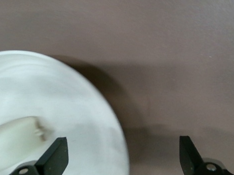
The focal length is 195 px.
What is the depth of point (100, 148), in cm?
19.0
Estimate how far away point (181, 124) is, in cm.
17.8
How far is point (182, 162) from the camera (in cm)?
14.1
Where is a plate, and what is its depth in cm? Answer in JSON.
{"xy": [49, 99], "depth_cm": 19.2}
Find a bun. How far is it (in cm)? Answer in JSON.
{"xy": [5, 142], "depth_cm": 19.1}
